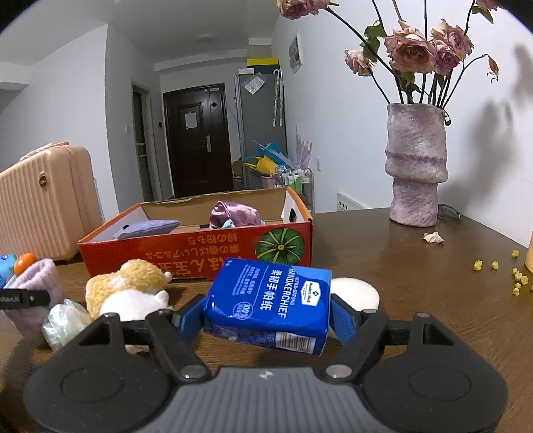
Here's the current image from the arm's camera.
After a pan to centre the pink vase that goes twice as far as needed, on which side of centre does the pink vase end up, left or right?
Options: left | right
left
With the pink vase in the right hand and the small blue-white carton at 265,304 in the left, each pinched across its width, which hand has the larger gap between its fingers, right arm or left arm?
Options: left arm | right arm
right arm
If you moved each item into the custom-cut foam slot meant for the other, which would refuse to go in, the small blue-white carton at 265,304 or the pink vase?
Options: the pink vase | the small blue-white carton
the pink vase
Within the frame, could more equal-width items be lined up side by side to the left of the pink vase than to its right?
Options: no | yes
yes
